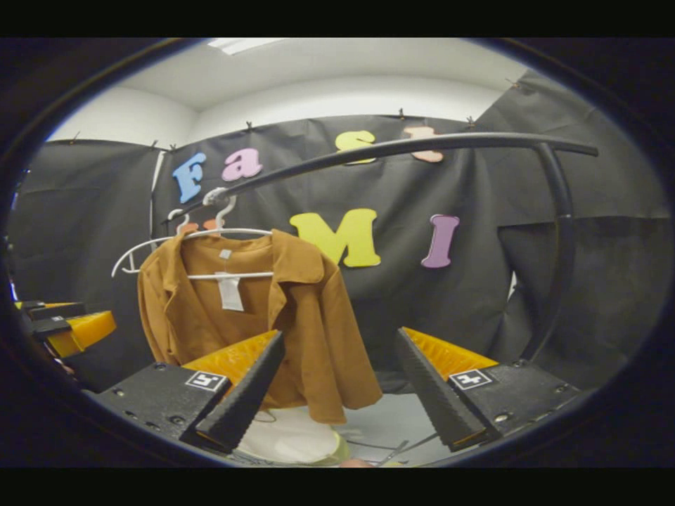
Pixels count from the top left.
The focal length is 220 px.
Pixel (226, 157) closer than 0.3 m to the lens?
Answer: Nope
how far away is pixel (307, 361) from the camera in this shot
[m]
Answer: 0.311 m
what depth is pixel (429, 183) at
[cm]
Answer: 75.5 cm
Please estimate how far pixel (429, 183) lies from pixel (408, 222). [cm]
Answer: 21.0 cm
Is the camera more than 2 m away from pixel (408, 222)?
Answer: Nope
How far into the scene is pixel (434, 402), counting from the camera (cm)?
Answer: 6.3 cm
